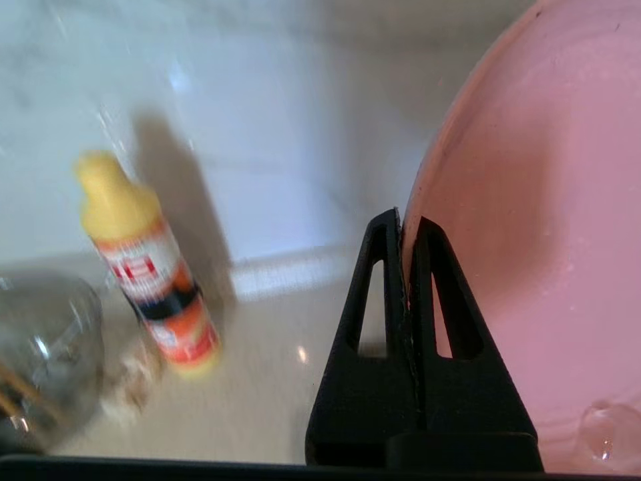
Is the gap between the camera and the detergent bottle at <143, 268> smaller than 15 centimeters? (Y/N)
N
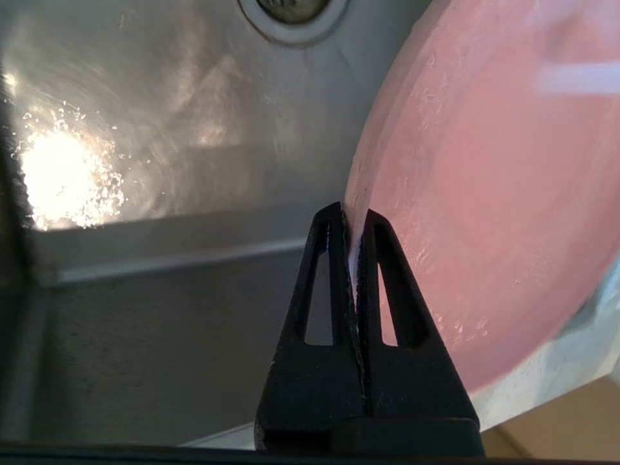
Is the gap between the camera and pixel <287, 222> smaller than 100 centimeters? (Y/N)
Y
